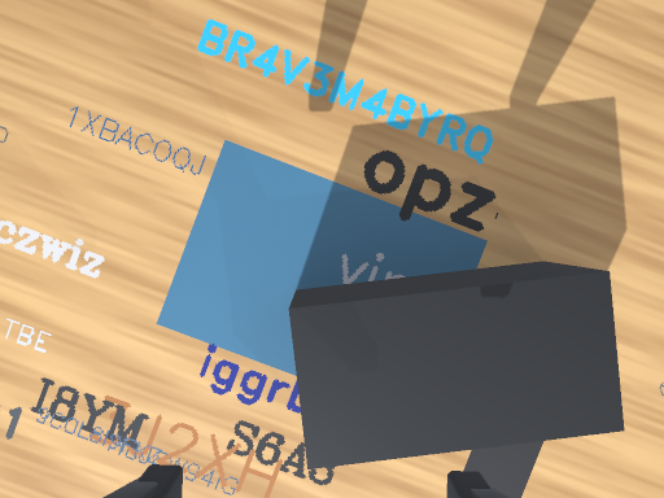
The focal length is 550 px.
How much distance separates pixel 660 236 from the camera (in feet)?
0.73

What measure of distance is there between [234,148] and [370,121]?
0.183 feet

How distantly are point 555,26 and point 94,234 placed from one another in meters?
0.20

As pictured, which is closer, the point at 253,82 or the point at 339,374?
the point at 339,374

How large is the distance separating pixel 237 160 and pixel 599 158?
14.7 cm

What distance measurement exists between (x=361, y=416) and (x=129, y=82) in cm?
15.6

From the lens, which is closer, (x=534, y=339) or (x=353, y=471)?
(x=534, y=339)

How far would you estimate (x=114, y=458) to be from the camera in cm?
22.3

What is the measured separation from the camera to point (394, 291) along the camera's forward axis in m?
0.18

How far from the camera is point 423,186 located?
0.22 m

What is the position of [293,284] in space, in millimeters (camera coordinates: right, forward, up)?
(-16, 222, -14)

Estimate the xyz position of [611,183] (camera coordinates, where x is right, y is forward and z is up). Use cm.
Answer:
(11.4, 22.3, 2.7)

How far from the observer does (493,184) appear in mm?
222

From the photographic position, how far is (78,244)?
0.719 ft

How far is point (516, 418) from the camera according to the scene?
17.4 centimetres

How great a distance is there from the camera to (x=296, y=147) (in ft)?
0.72

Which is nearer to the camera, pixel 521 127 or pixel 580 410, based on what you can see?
pixel 580 410
